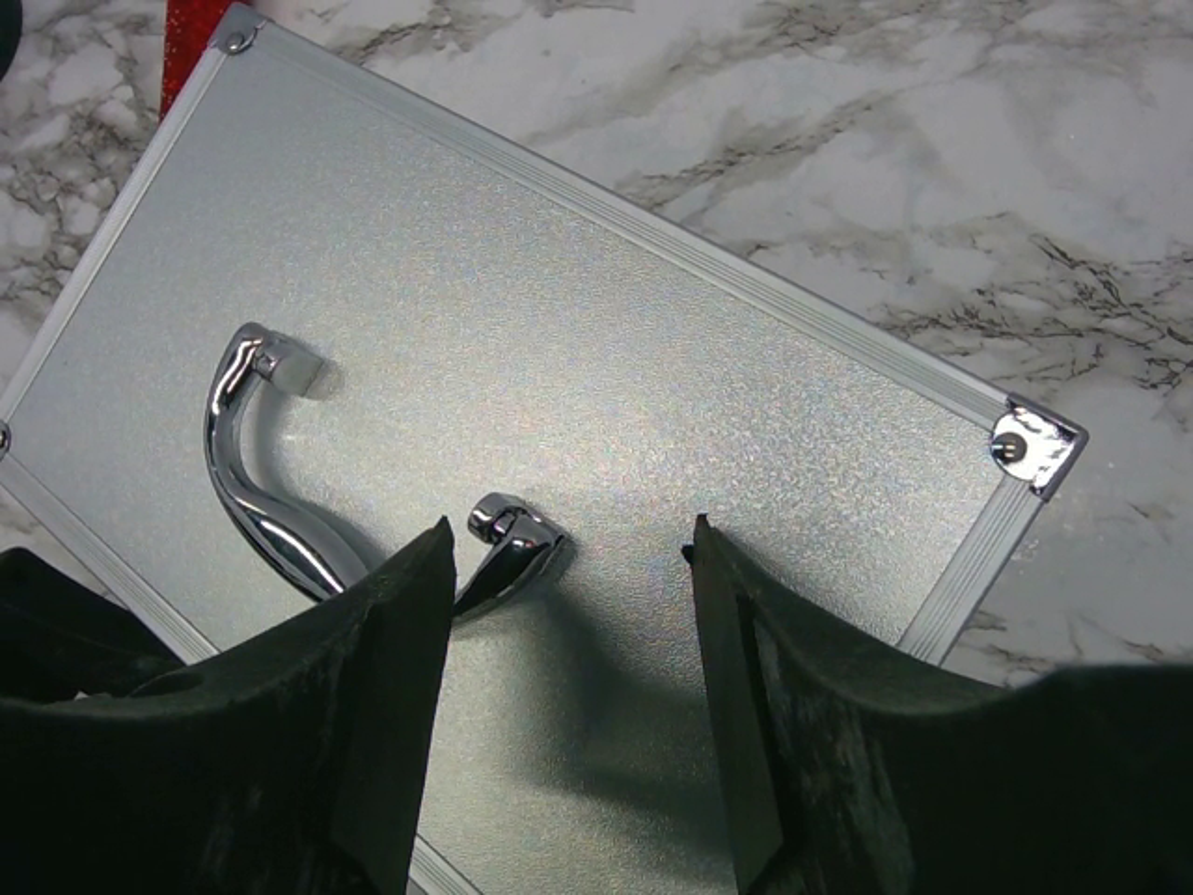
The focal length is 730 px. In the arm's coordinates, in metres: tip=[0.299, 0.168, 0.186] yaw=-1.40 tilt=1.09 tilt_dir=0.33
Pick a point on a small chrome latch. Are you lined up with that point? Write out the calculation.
Small chrome latch: at (1037, 442)
Going straight down, the gripper lands at: (587, 550)
Offset right in the picture ≈ 0.089 m
Offset up in the picture ≈ 0.018 m
Picture right, in the arm's axes = (cos(yaw), sin(yaw)) = (cos(-1.40), sin(-1.40)) = (0.170, -0.985)
Picture up, in the arm's axes = (-sin(yaw), cos(yaw)) = (0.985, 0.170)
Move = offset right · picture right + offset up · picture up = 0.089 · (0.170, -0.985) + 0.018 · (0.985, 0.170) = (0.033, -0.085) m
Target = tip + move = (0.299, 0.168) + (0.033, -0.085) = (0.332, 0.083) m
Length of the move = √(0.033² + (-0.085)²) = 0.091 m
Lined up (within 0.02 m)? 0.091 ≥ 0.02, so no
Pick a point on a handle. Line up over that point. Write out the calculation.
Handle: at (291, 539)
Going straight down, the gripper lands at: (587, 550)
Offset right in the picture ≈ -0.068 m
Offset up in the picture ≈ 0.004 m
Picture right, in the arm's axes = (cos(yaw), sin(yaw)) = (cos(-1.40), sin(-1.40)) = (0.170, -0.985)
Picture up, in the arm's axes = (-sin(yaw), cos(yaw)) = (0.985, 0.170)
Move = offset right · picture right + offset up · picture up = -0.068 · (0.170, -0.985) + 0.004 · (0.985, 0.170) = (-0.008, 0.068) m
Target = tip + move = (0.299, 0.168) + (-0.008, 0.068) = (0.291, 0.236) m
Length of the move = √((-0.008)² + 0.068²) = 0.068 m
Lined up before the move (within 0.02 m)? 0.068 ≥ 0.02, so no
